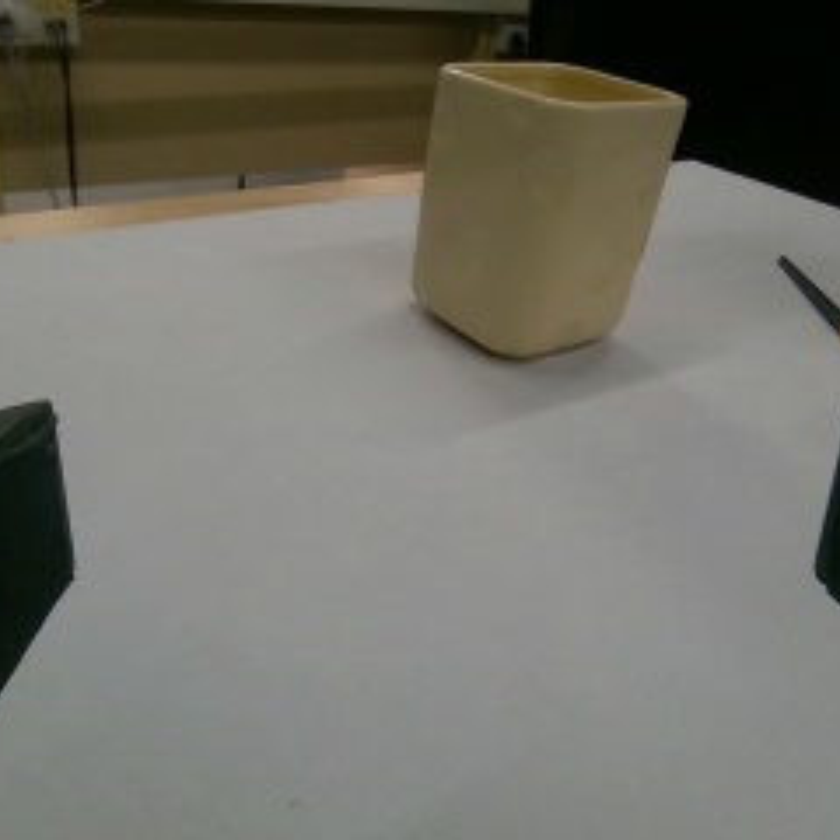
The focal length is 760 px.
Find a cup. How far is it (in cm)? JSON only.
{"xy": [540, 201], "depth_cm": 29.4}
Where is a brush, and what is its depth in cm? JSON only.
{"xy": [834, 316], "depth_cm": 40.9}
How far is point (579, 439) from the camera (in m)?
0.297
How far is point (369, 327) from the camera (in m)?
0.361
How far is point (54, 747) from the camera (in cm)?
17.1
